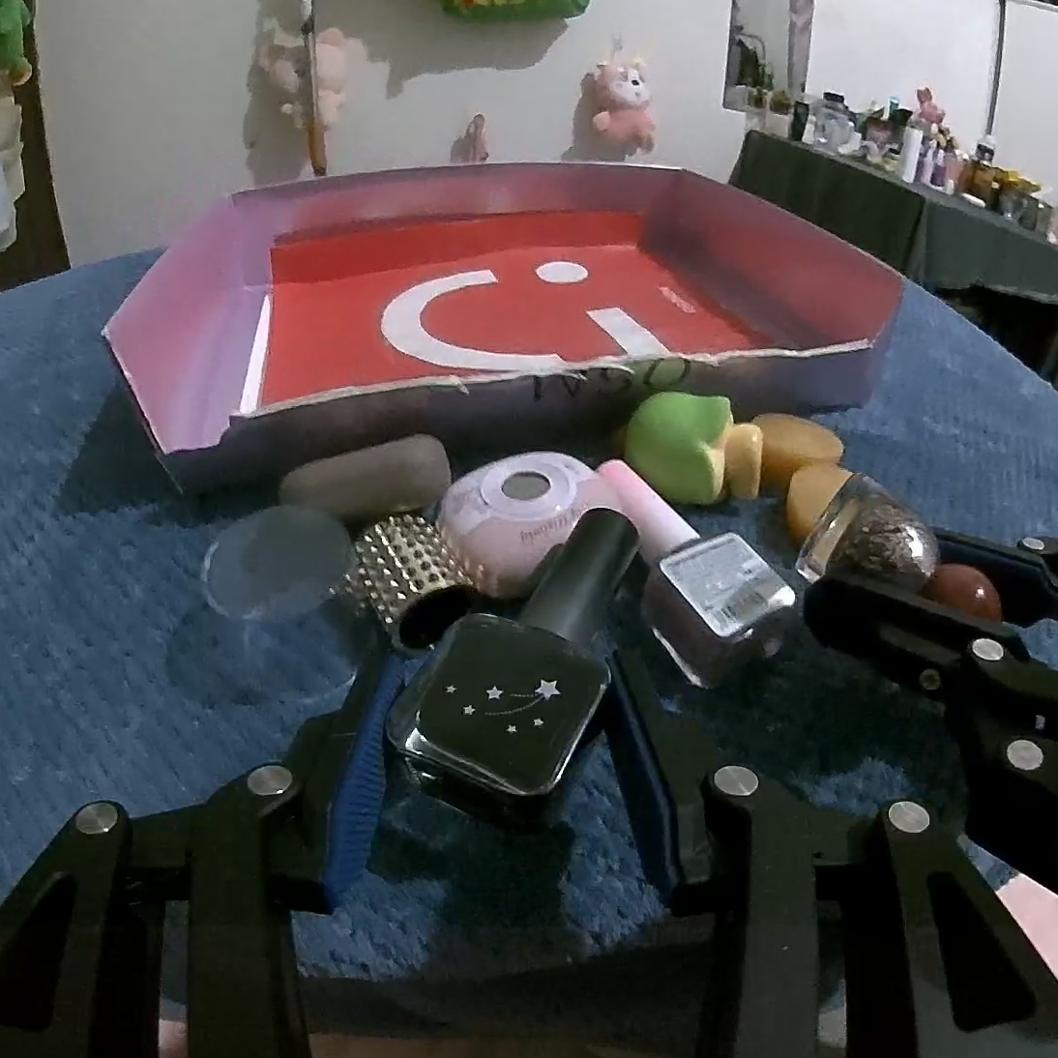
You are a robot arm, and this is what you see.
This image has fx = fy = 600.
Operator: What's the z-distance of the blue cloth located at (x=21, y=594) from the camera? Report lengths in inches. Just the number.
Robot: 6.3
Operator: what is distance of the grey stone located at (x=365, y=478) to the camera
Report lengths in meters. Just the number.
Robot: 0.158
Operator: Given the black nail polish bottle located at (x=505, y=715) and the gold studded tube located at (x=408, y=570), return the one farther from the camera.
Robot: gold studded tube
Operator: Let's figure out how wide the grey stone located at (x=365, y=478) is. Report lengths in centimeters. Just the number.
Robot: 1.9
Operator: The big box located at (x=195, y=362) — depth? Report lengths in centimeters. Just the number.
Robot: 23.2
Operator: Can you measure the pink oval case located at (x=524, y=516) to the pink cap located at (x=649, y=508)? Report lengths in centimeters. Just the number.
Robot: 4.1
